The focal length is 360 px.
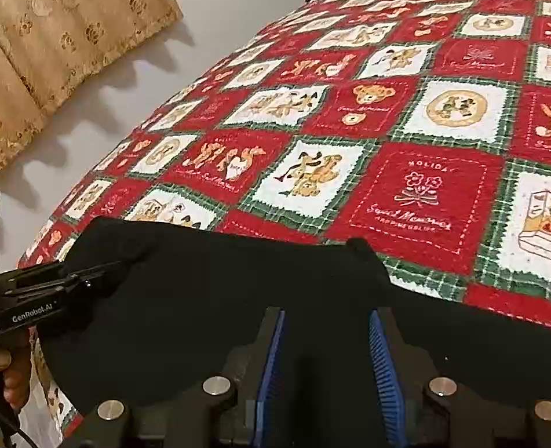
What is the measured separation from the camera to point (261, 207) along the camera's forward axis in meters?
0.268

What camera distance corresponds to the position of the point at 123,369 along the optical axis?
0.610ft

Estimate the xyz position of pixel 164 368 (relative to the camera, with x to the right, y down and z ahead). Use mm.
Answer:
(-63, 78, 179)

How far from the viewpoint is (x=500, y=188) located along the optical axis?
0.179 meters

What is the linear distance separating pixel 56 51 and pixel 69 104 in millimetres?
233

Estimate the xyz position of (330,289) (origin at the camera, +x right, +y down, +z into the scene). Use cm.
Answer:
(2.7, 3.2, 17.2)

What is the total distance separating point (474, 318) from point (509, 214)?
7.6 centimetres

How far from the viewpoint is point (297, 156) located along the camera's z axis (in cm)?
29.4

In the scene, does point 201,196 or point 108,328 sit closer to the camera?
point 108,328

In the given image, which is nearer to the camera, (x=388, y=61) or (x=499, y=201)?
(x=499, y=201)

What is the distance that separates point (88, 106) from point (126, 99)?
16.5cm

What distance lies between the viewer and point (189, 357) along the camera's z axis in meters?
0.179

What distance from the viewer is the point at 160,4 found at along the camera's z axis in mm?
1211

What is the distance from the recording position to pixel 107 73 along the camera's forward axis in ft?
4.040

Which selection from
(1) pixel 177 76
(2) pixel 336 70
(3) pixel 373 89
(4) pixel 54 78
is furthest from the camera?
(1) pixel 177 76

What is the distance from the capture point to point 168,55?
54.76 inches

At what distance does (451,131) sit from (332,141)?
9.7 centimetres

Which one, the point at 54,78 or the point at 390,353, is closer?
the point at 390,353

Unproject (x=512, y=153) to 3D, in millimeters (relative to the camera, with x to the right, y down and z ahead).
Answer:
(151, -46, 191)

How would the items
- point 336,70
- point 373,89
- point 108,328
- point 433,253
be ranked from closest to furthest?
1. point 433,253
2. point 108,328
3. point 373,89
4. point 336,70

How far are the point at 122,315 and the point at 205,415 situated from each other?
0.175m

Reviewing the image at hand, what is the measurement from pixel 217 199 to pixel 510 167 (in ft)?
0.747

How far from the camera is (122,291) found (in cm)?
23.7
